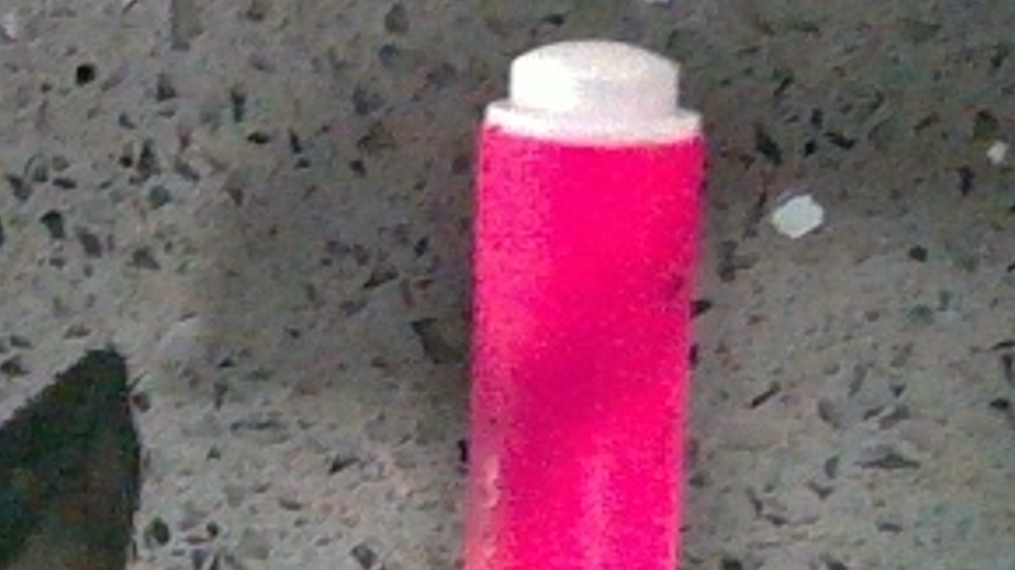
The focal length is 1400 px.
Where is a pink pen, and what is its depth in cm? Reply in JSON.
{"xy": [589, 155], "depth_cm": 9.2}
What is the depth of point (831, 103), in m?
0.101
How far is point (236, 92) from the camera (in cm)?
10.8
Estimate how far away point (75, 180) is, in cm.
11.1
